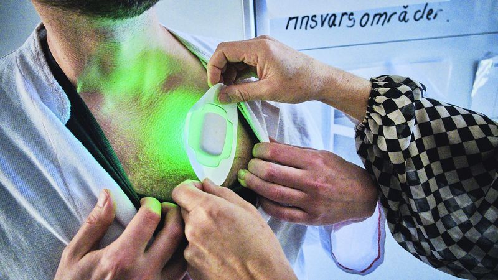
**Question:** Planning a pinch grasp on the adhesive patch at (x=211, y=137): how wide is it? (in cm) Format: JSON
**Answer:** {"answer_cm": 6.4}

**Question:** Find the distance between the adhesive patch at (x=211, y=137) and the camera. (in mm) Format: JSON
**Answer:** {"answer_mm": 483}

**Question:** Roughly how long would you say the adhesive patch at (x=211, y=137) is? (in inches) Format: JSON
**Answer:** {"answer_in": 4.5}

